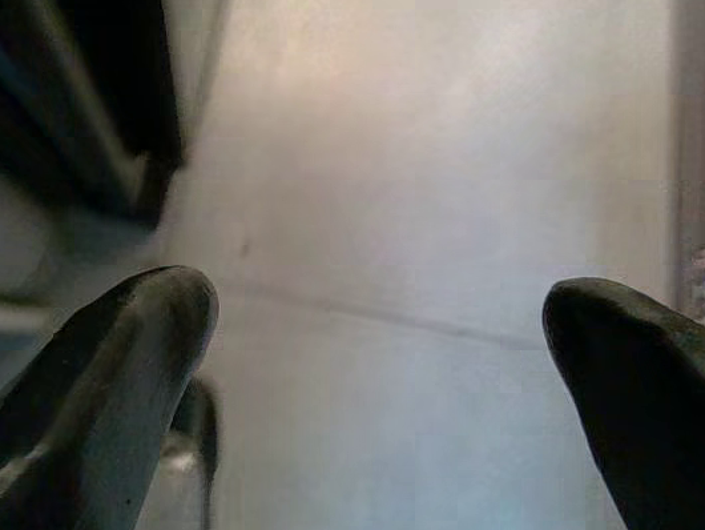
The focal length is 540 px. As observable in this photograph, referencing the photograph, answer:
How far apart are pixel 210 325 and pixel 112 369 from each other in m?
0.045

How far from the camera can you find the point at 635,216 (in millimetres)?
817

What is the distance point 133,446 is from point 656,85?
38.66 inches

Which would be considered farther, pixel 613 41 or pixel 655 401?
pixel 613 41

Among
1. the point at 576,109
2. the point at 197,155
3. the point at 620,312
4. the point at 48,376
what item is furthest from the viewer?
the point at 576,109

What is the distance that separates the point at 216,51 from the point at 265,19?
8.1 centimetres

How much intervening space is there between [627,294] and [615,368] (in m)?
0.012

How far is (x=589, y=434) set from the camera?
0.092m

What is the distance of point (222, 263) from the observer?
0.636m

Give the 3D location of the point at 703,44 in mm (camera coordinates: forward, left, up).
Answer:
(877, -570, 359)

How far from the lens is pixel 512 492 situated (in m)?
0.683

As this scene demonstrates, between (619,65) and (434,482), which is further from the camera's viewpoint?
(619,65)

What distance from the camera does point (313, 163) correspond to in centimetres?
66.4

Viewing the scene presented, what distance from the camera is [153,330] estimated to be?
0.252 feet

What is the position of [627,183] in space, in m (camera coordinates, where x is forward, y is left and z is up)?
(0.822, -0.415, 0.124)

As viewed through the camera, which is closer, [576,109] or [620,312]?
[620,312]

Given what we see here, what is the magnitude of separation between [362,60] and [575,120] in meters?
0.341

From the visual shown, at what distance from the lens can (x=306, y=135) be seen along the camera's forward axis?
0.667m

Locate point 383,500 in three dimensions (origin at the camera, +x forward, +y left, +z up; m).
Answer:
(0.648, -0.036, -0.278)

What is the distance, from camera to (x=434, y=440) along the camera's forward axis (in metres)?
0.667

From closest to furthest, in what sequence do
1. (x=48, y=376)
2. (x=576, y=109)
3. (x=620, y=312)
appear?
(x=48, y=376) → (x=620, y=312) → (x=576, y=109)

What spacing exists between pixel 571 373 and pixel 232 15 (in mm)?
681

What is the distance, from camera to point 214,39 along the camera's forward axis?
64.6cm
